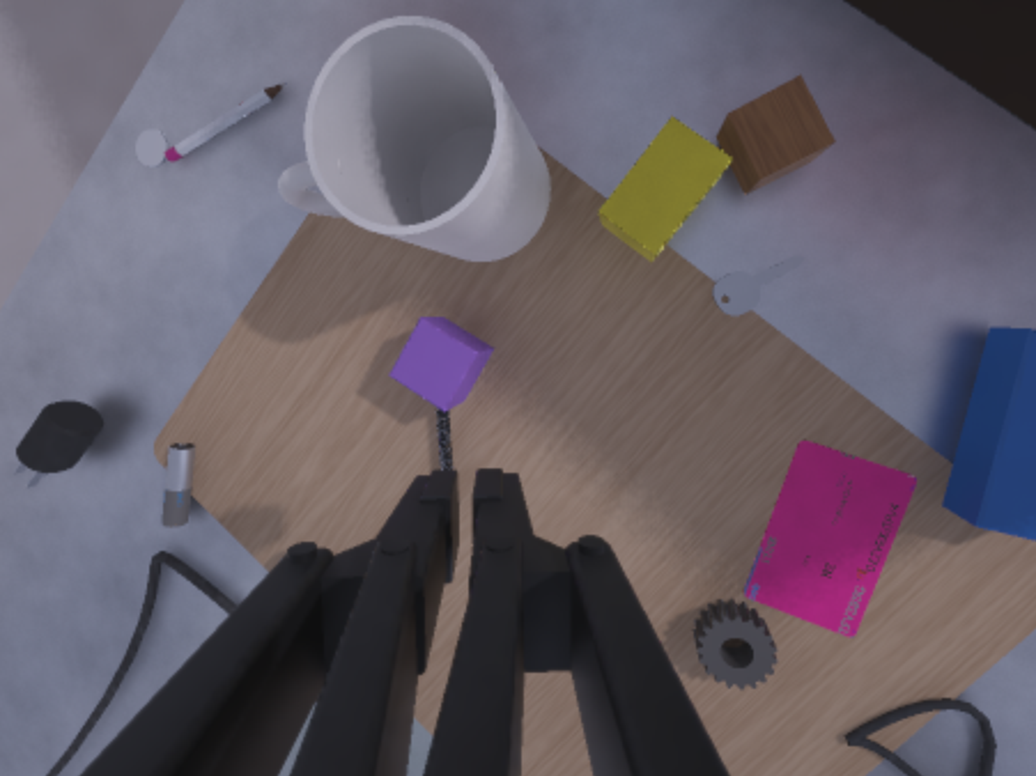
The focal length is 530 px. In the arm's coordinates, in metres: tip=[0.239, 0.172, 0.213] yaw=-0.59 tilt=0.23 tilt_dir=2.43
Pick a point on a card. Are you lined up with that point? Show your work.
Card: at (830, 536)
Going straight down, the gripper lands at: (554, 401)
Error right in the picture: about 0.135 m
Error up in the picture: about -0.064 m
Picture right, in the arm's axes = (cos(yaw), sin(yaw)) = (cos(-0.59), sin(-0.59)) = (0.831, -0.556)
Picture up, in the arm's axes = (-sin(yaw), cos(yaw)) = (0.556, 0.831)
Move = error right * picture right + error up * picture up = 0.135 * (0.831, -0.556) + (-0.064) * (0.556, 0.831) = (0.077, -0.128) m
New position = tip + move = (0.239, 0.172) + (0.077, -0.128) = (0.316, 0.044) m
Distance to move = sqrt(0.077^2 + (-0.128)^2) = 0.149 m
Lined up (within 0.02 m)? 0.149 >= 0.02, so no
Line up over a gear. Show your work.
Gear: at (740, 657)
Going straight down, the gripper lands at: (554, 401)
Error right in the picture: about 0.093 m
Error up in the picture: about -0.124 m
Picture right, in the arm's axes = (cos(yaw), sin(yaw)) = (cos(-0.59), sin(-0.59)) = (0.831, -0.556)
Picture up, in the arm's axes = (-sin(yaw), cos(yaw)) = (0.556, 0.831)
Move = error right * picture right + error up * picture up = 0.093 * (0.831, -0.556) + (-0.124) * (0.556, 0.831) = (0.008, -0.155) m
New position = tip + move = (0.239, 0.172) + (0.008, -0.155) = (0.247, 0.017) m
Distance to move = sqrt(0.008^2 + (-0.155)^2) = 0.155 m
Already lined up (within 0.02 m)? 0.155 >= 0.02, so no
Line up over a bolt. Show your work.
Bolt: at (444, 439)
Going straight down, the gripper lands at: (554, 401)
Error right in the picture: about -0.060 m
Error up in the picture: about -0.021 m
Picture right, in the arm's axes = (cos(yaw), sin(yaw)) = (cos(-0.59), sin(-0.59)) = (0.831, -0.556)
Picture up, in the arm's axes = (-sin(yaw), cos(yaw)) = (0.556, 0.831)
Move = error right * picture right + error up * picture up = -0.060 * (0.831, -0.556) + (-0.021) * (0.556, 0.831) = (-0.062, 0.016) m
New position = tip + move = (0.239, 0.172) + (-0.062, 0.016) = (0.177, 0.188) m
Distance to move = sqrt((-0.062)^2 + 0.016^2) = 0.064 m
Already lined up (within 0.02 m)? 0.064 >= 0.02, so no
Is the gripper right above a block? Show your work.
Block: at (442, 361)
Going straight down, the gripper lands at: (554, 401)
Error right in the picture: about -0.051 m
Error up in the picture: about 0.025 m
Picture right, in the arm's axes = (cos(yaw), sin(yaw)) = (cos(-0.59), sin(-0.59)) = (0.831, -0.556)
Picture up, in the arm's axes = (-sin(yaw), cos(yaw)) = (0.556, 0.831)
Move = error right * picture right + error up * picture up = -0.051 * (0.831, -0.556) + 0.025 * (0.556, 0.831) = (-0.028, 0.049) m
New position = tip + move = (0.239, 0.172) + (-0.028, 0.049) = (0.211, 0.221) m
Distance to move = sqrt((-0.028)^2 + 0.049^2) = 0.056 m
Lined up (within 0.02 m)? 0.056 >= 0.02, so no
